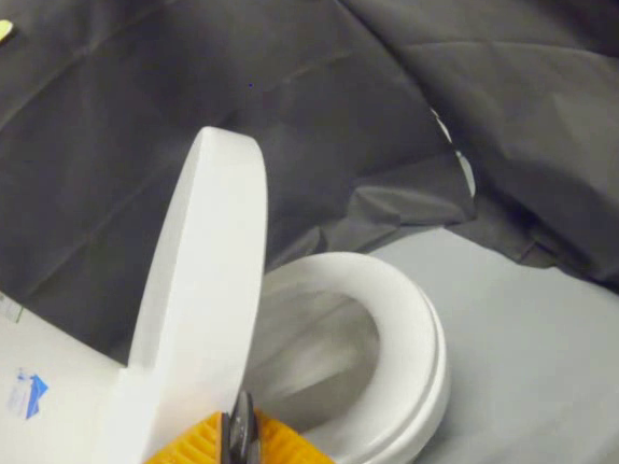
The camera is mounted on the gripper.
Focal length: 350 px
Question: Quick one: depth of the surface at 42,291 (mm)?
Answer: The camera is separated from the surface at 42,291 by 798mm.

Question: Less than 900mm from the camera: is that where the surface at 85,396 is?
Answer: Yep

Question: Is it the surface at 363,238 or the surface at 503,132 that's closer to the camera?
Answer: Of the two, the surface at 363,238 and the surface at 503,132, the one nearest the camera is the surface at 503,132.

